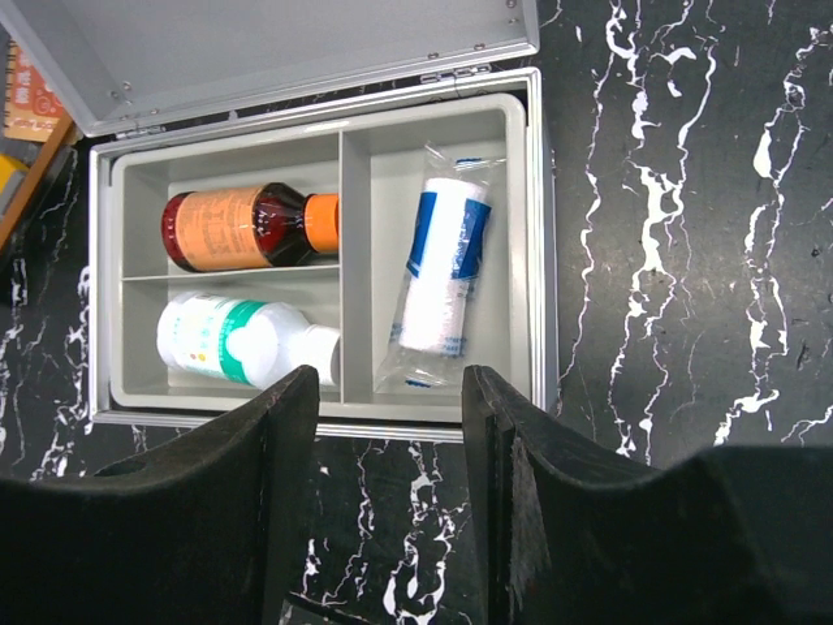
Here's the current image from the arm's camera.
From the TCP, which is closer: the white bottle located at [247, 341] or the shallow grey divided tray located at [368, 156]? The white bottle
